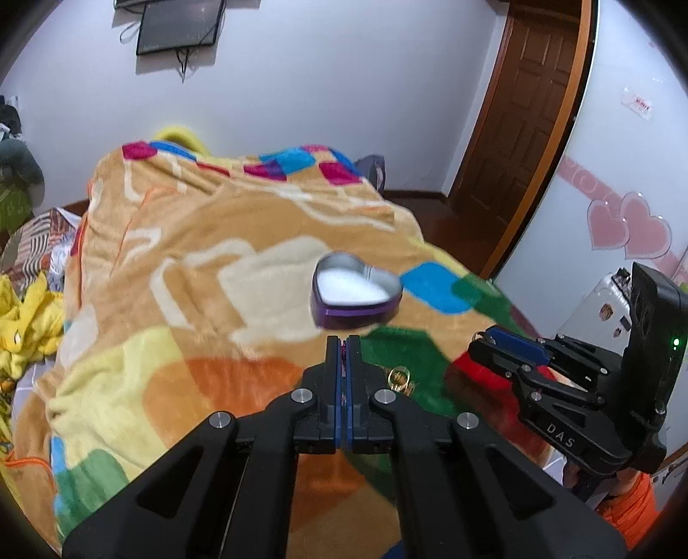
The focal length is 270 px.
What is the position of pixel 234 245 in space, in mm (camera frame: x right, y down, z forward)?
(-141, -42, 321)

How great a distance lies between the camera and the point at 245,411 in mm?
153

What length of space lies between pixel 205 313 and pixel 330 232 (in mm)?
217

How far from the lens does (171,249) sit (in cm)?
29.5

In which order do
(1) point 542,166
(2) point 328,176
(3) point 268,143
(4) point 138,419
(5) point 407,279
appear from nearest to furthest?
1. (4) point 138,419
2. (5) point 407,279
3. (2) point 328,176
4. (1) point 542,166
5. (3) point 268,143

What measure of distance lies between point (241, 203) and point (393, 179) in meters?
1.75

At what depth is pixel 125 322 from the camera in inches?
7.98

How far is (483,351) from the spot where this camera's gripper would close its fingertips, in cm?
10.8

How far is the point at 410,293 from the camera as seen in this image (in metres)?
0.33

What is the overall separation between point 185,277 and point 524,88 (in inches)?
86.95

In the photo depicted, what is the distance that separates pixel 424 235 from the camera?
170.7 centimetres

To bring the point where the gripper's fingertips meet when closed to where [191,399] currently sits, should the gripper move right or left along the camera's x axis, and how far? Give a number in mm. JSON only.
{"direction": "left", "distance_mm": 104}

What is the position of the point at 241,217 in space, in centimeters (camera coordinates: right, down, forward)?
(-14.5, -8.5, 34.7)

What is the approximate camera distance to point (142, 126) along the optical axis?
2.844ft

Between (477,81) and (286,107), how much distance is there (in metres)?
1.56

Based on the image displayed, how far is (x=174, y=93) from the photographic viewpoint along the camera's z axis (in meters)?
0.85

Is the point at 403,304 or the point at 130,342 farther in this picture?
the point at 403,304

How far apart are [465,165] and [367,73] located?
3.780ft

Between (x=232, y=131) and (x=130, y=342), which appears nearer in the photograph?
(x=130, y=342)

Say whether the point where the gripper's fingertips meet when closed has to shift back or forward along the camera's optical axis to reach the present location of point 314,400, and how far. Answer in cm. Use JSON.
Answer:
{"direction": "back", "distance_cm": 5.3}

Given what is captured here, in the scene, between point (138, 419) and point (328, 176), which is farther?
point (328, 176)

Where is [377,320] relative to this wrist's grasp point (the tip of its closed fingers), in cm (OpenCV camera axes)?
(3.5, 1.0, 14.1)

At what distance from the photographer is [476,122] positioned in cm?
168.5

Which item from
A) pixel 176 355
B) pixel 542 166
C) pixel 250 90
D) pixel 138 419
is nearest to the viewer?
pixel 138 419

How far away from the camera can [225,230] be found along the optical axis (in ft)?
1.08

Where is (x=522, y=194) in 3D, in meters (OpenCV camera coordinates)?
(1.269, -0.589, 1.500)

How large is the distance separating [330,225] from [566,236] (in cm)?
108.9
